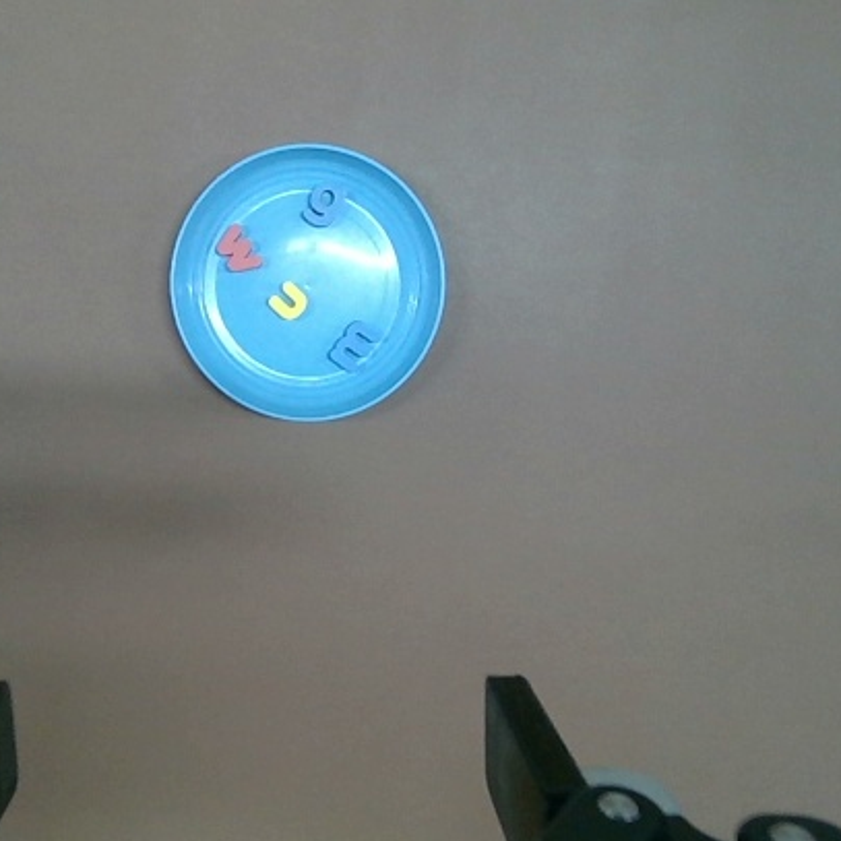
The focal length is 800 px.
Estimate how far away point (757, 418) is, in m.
0.611
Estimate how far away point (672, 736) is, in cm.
64.3
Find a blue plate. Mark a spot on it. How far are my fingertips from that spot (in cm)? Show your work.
Where the fingertips would meet: pixel (251, 689), depth: about 16.4 cm
Blue plate: pixel (306, 261), depth: about 58.9 cm
Ahead = object depth - fingertip depth = 58.9 - 16.4 = 42.5 cm
Right of the fingertips: about 1.3 cm
Down from the fingertips: about -16.0 cm
Distance = sqrt(ahead^2 + right^2 + down^2) = sqrt(42.5^2 + 1.3^2 + (-16.0)^2) = 45.4 cm
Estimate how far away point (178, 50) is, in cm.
57.3
